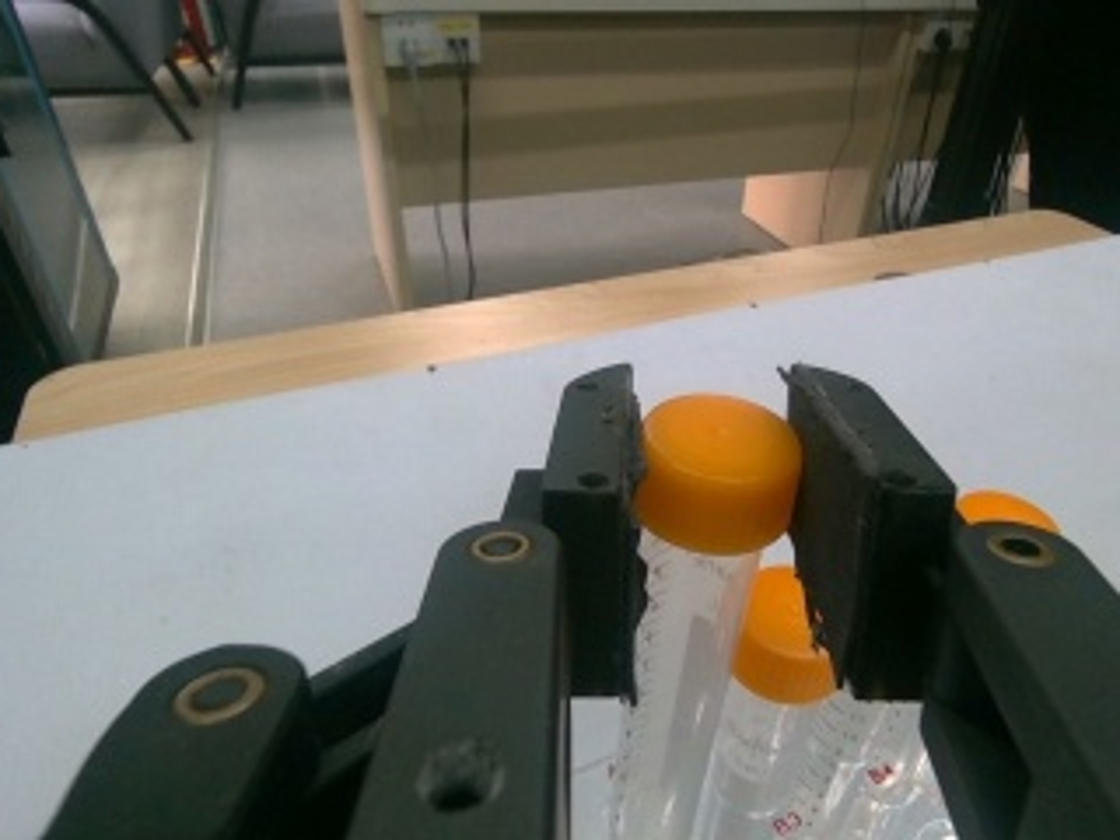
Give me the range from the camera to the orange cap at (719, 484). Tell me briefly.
The orange cap at (719, 484) lies at roughly 9.1 cm from the camera.
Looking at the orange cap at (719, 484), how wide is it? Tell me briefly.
A grasp on the orange cap at (719, 484) requires a jaw opening of about 1.8 cm.
